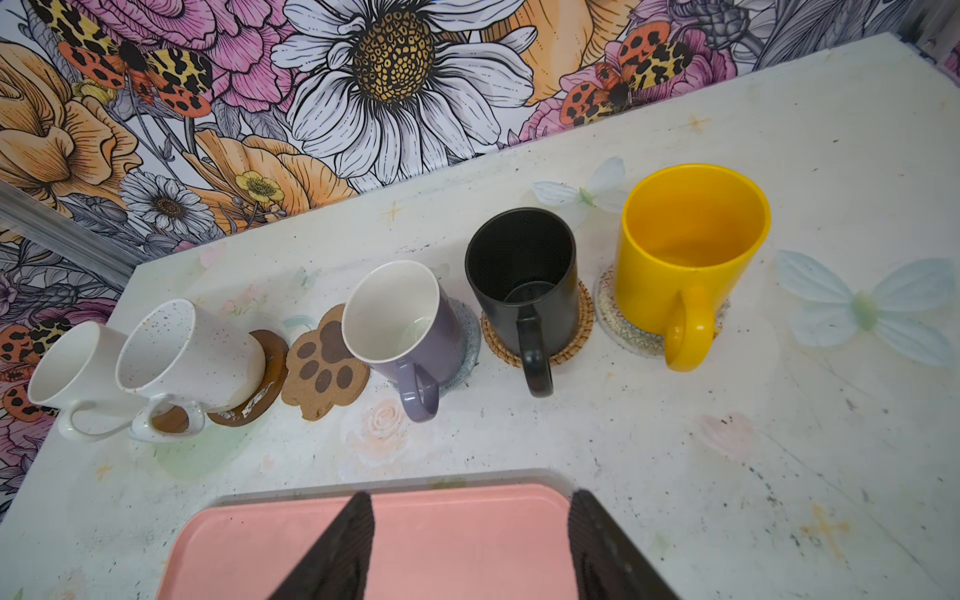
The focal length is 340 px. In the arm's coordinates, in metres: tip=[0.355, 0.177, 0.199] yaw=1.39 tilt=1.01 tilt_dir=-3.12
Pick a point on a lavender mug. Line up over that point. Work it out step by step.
Lavender mug: at (425, 361)
Spot straight below the gripper: (544, 514)
Offset right in the picture ≈ -0.073 m
Offset up in the picture ≈ 0.098 m
Picture right, in the arm's axes = (cos(yaw), sin(yaw)) = (cos(1.39), sin(1.39)) = (0.180, 0.984)
Picture up, in the arm's axes = (-sin(yaw), cos(yaw)) = (-0.984, 0.180)
Move = offset right · picture right + offset up · picture up = -0.073 · (0.180, 0.984) + 0.098 · (-0.984, 0.180) = (-0.110, -0.054) m
New position = tip + move = (0.355, 0.177) + (-0.110, -0.054) = (0.245, 0.123) m
Length of the move = √((-0.110)² + (-0.054)²) = 0.123 m
Lined up to begin with (within 0.02 m)? 0.123 ≥ 0.02, so no
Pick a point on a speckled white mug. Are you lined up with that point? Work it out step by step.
Speckled white mug: at (191, 363)
Spot straight below the gripper: (544, 514)
Offset right in the picture ≈ -0.294 m
Offset up in the picture ≈ 0.116 m
Picture right, in the arm's axes = (cos(yaw), sin(yaw)) = (cos(1.39), sin(1.39)) = (0.180, 0.984)
Picture up, in the arm's axes = (-sin(yaw), cos(yaw)) = (-0.984, 0.180)
Move = offset right · picture right + offset up · picture up = -0.294 · (0.180, 0.984) + 0.116 · (-0.984, 0.180) = (-0.167, -0.268) m
New position = tip + move = (0.355, 0.177) + (-0.167, -0.268) = (0.188, -0.091) m
Length of the move = √((-0.167)² + (-0.268)²) = 0.316 m
Lined up (within 0.02 m)? 0.316 ≥ 0.02, so no
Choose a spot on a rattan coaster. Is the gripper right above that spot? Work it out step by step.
Rattan coaster: at (585, 328)
Spot straight below the gripper: (544, 514)
Offset right in the picture ≈ 0.053 m
Offset up in the picture ≈ 0.138 m
Picture right, in the arm's axes = (cos(yaw), sin(yaw)) = (cos(1.39), sin(1.39)) = (0.180, 0.984)
Picture up, in the arm's axes = (-sin(yaw), cos(yaw)) = (-0.984, 0.180)
Move = offset right · picture right + offset up · picture up = 0.053 · (0.180, 0.984) + 0.138 · (-0.984, 0.180) = (-0.126, 0.077) m
New position = tip + move = (0.355, 0.177) + (-0.126, 0.077) = (0.229, 0.254) m
Length of the move = √((-0.126)² + 0.077²) = 0.148 m
Lined up (within 0.02 m)? 0.148 ≥ 0.02, so no
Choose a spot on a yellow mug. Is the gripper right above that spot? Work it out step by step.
Yellow mug: at (695, 219)
Spot straight below the gripper: (544, 514)
Offset right in the picture ≈ 0.141 m
Offset up in the picture ≈ 0.179 m
Picture right, in the arm's axes = (cos(yaw), sin(yaw)) = (cos(1.39), sin(1.39)) = (0.180, 0.984)
Picture up, in the arm's axes = (-sin(yaw), cos(yaw)) = (-0.984, 0.180)
Move = offset right · picture right + offset up · picture up = 0.141 · (0.180, 0.984) + 0.179 · (-0.984, 0.180) = (-0.151, 0.171) m
New position = tip + move = (0.355, 0.177) + (-0.151, 0.171) = (0.204, 0.348) m
Length of the move = √((-0.151)² + 0.171²) = 0.228 m
Lined up (within 0.02 m)? 0.228 ≥ 0.02, so no
